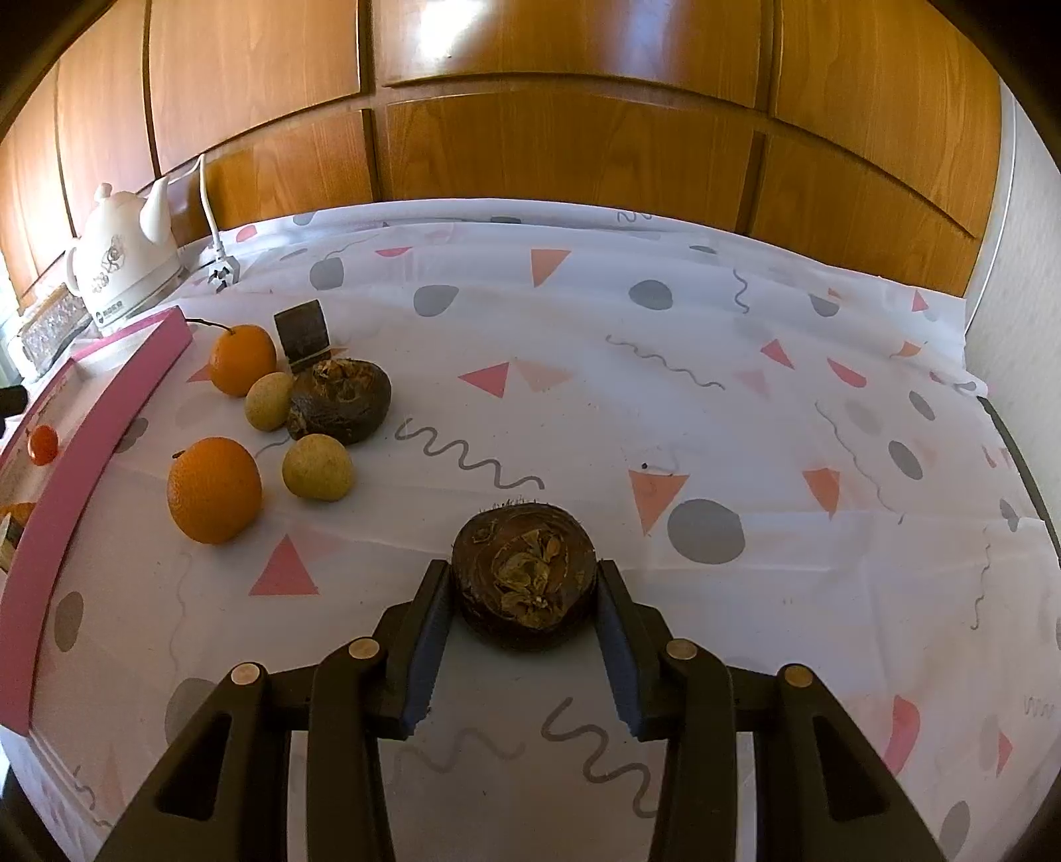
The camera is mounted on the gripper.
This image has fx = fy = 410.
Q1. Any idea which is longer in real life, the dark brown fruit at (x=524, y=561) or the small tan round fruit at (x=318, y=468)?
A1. the dark brown fruit

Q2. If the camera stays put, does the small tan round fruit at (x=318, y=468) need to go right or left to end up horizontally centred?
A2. right

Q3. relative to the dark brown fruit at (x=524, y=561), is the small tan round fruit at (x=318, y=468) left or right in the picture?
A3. left

